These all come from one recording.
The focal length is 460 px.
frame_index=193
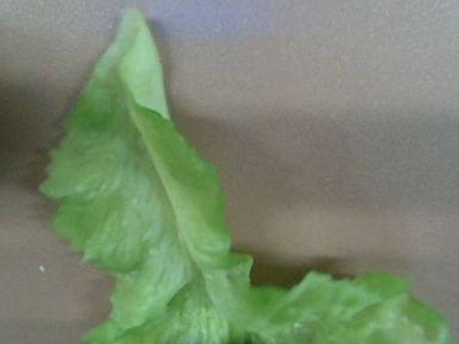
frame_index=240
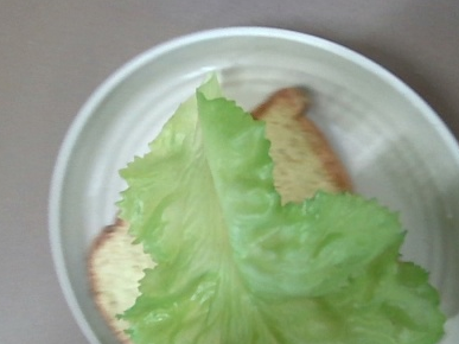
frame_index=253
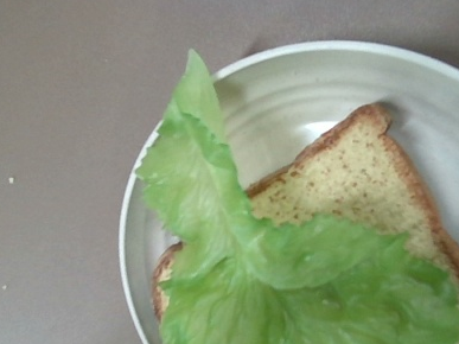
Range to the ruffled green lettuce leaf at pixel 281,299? About 6.9 in from the camera.
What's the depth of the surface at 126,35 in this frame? The depth is 9.1 in.
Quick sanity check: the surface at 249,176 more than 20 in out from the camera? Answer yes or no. no
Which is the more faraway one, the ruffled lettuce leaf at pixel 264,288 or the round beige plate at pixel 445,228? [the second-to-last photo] The round beige plate is further.
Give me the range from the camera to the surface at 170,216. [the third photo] Somewhere near 7.4 in.
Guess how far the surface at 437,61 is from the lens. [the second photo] About 7.1 in from the camera.
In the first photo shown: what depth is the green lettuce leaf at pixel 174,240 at It's about 5.3 in away.
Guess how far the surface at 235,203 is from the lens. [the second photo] Maybe 6.1 in.
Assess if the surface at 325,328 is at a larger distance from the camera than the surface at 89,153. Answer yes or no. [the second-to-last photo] no
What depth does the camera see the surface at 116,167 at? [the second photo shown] Approximately 8.8 in.
